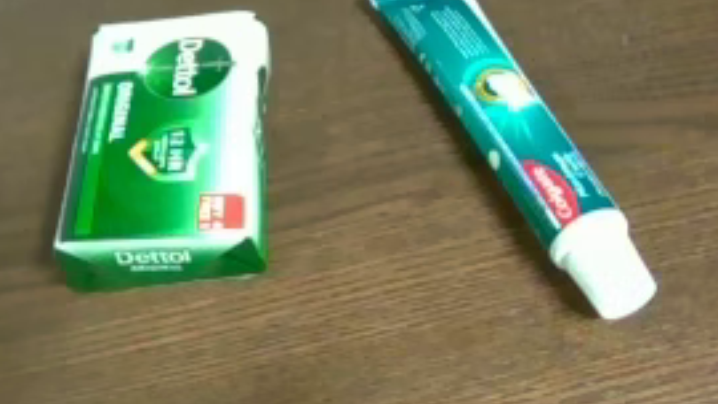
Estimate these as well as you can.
- Pretend the robot grabs the green packet and brings it to the toothpaste tube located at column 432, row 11. Does the gripper carry it left or right in the frame?
- Right
- quick one: in the image, would the green packet go down or up to get to the toothpaste tube?
- Up
- Would the green packet be too wide to fit between fingers spread 0.03 metres apart? Answer yes or no.
- Yes
